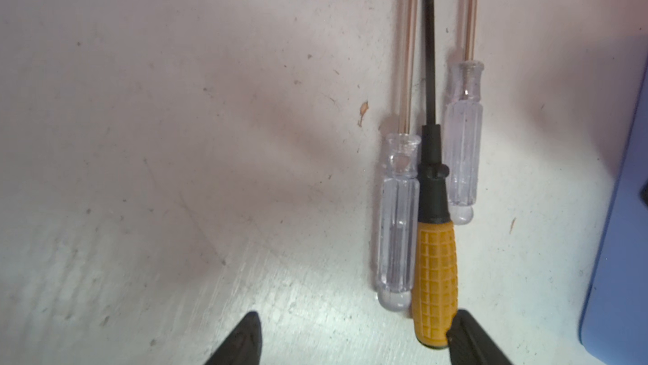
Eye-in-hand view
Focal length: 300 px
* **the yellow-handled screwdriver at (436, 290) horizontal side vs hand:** Right
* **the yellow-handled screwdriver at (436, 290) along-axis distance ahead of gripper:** 0.04 meters
